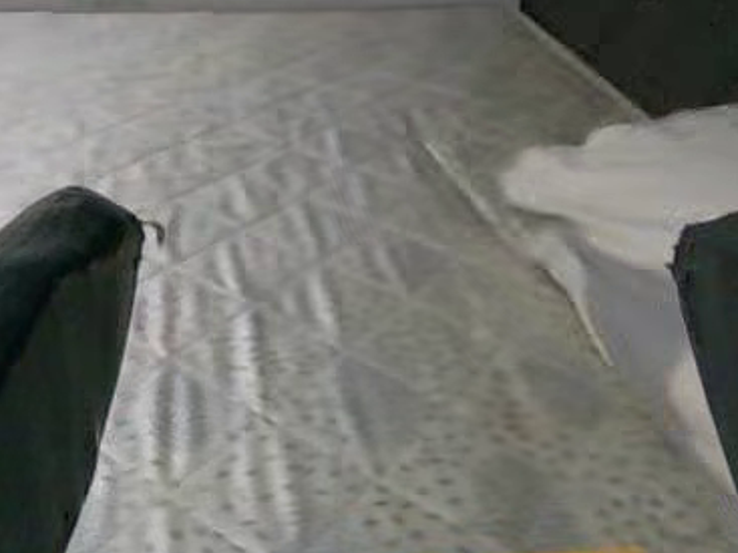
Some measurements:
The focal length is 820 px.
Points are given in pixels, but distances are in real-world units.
1. Point (630, 139) and point (270, 163): distance? Answer in a sentence.
My estimate is 39.4 centimeters.
2. Measure how far point (379, 417) and point (475, 133) are from each other. Tell me briefly.
Somewhere around 52.2 centimeters.
3. I need the actual distance from point (433, 183) to point (165, 330), not the on-screen one. Tell me briefly.
About 37.3 centimeters apart.
